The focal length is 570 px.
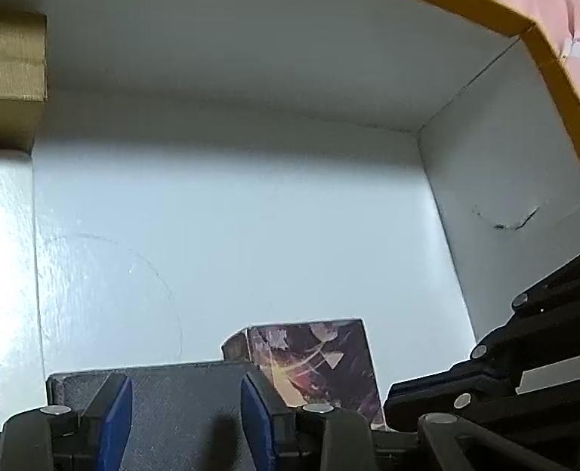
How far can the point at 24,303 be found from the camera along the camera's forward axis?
6.39 inches

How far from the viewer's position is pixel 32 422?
9.6 centimetres

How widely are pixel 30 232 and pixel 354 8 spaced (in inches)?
6.36

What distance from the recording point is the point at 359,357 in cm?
22.9

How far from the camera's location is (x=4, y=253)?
0.165m

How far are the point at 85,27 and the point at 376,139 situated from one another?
0.591 ft

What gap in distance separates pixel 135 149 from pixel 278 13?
8.6 cm

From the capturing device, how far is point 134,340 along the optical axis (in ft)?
0.665

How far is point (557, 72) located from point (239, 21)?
160 millimetres

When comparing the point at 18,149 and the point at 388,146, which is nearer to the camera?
the point at 18,149

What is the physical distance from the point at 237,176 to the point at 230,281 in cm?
5.4

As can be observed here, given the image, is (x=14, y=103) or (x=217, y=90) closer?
(x=14, y=103)

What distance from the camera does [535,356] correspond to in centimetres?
19.4

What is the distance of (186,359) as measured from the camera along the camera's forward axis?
21.0cm

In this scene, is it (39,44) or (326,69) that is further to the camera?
(326,69)

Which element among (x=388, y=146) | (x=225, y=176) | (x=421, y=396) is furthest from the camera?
(x=388, y=146)

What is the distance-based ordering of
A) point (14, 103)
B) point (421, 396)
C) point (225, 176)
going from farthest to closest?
point (225, 176)
point (421, 396)
point (14, 103)

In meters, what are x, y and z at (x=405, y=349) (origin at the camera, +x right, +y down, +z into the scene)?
(0.058, 0.055, 0.270)

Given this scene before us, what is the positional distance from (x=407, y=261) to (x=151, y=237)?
0.139 metres

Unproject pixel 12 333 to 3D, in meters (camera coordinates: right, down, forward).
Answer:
(-0.085, 0.030, 0.157)

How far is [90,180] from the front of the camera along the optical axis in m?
0.221

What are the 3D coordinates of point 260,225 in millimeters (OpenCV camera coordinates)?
(-13, -5, 257)

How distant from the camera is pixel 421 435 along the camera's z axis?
102mm
